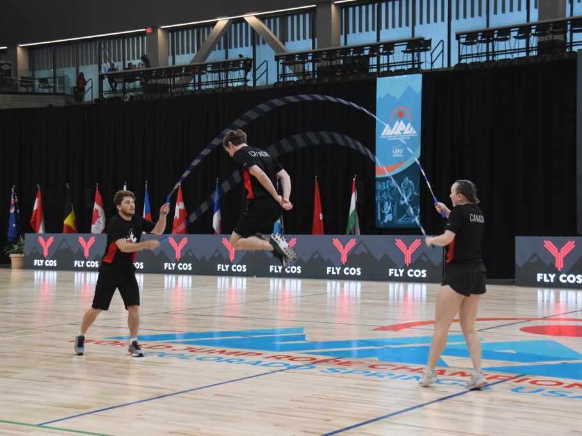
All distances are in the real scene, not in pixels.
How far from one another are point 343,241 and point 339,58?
20.2 ft

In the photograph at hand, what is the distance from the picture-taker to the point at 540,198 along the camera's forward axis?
19.6m

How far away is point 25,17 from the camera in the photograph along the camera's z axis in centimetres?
2988

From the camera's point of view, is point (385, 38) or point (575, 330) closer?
point (575, 330)

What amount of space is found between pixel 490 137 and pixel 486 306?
8616mm

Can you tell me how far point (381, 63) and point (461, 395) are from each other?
1721 cm

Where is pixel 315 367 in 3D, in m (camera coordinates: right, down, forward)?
(0.24, 1.43, 7.18)

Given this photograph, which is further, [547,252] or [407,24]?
[407,24]

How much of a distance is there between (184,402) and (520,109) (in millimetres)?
16491

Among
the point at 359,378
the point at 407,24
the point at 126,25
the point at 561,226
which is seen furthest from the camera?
the point at 126,25

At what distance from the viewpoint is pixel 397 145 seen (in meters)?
21.1

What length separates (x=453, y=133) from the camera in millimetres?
20871

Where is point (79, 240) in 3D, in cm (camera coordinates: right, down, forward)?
(-640, 69, 2266)

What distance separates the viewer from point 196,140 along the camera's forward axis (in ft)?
80.8

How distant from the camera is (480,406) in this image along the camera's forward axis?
551cm

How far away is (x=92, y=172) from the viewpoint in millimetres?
26200

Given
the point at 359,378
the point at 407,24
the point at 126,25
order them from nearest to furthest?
1. the point at 359,378
2. the point at 407,24
3. the point at 126,25

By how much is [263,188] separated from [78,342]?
8.23ft

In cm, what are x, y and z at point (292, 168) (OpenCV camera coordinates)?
(6, -152, 2319)

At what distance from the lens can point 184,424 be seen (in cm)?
497

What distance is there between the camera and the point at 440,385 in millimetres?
6345

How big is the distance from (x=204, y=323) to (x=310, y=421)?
5650 mm

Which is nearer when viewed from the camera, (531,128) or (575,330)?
(575,330)
